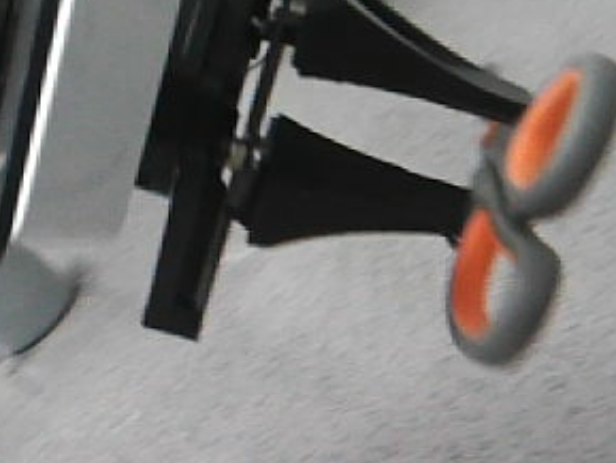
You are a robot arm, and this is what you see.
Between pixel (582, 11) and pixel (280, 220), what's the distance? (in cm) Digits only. 50.2
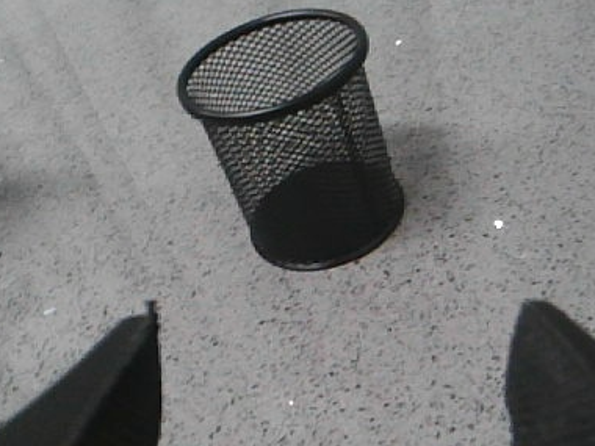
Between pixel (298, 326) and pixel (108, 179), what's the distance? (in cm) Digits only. 19.6
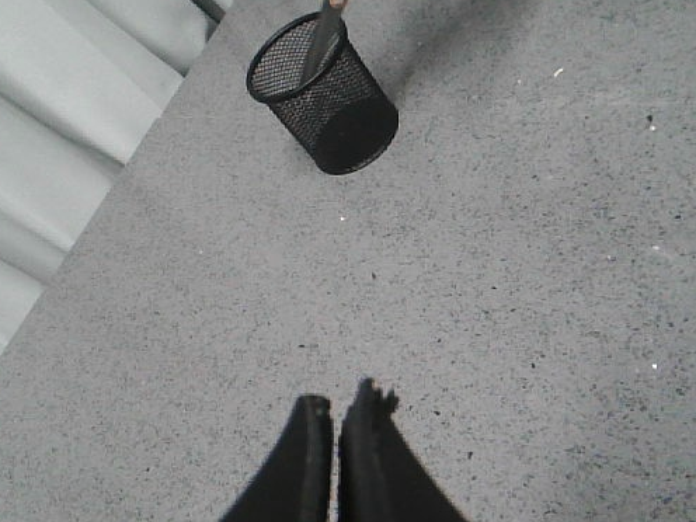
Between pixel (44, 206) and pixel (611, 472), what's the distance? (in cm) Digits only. 57.3
